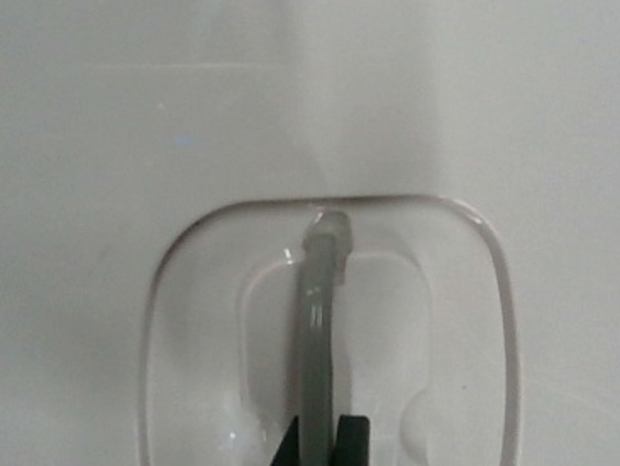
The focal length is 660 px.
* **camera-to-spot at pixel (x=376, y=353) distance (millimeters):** 156
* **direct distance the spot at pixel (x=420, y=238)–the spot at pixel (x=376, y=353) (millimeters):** 30
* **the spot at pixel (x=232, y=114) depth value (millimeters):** 147
